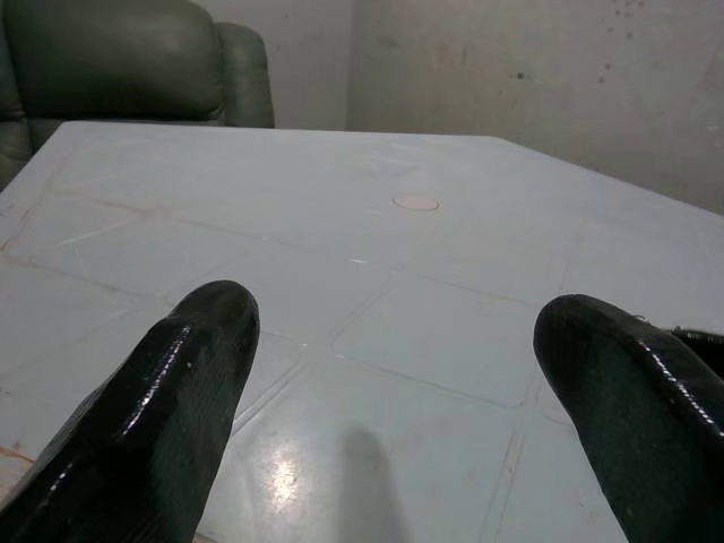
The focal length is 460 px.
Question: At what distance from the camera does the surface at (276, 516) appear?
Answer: 0.17 metres.

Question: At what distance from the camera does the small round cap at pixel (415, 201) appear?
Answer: 0.51 metres.

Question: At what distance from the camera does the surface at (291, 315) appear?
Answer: 0.28 metres.

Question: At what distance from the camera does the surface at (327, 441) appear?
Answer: 0.20 metres.

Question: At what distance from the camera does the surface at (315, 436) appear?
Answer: 0.20 metres.

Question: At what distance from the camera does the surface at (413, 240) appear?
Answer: 0.41 metres.

